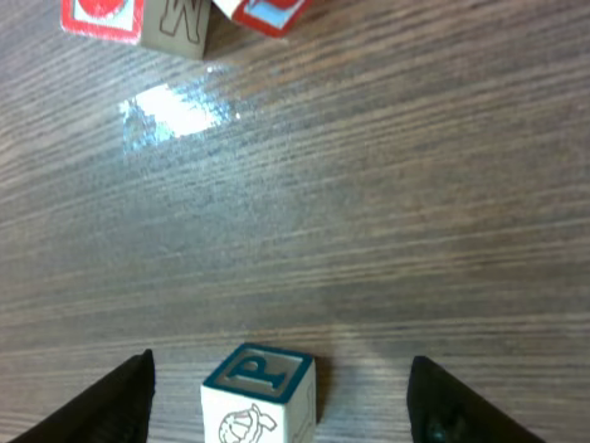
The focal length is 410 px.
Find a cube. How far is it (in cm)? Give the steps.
Position in the image: (162, 25)
Edges: (64, 29), (206, 29)
Span in the image = 206 - 64 = 142 px
Actual span: about 4.1 cm
Depth = focal length * actual span / span in the image = 410 * 4.1 / 142 = 11.8 cm
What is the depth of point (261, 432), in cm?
11.9
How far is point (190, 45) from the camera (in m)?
0.13
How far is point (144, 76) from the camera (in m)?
0.14
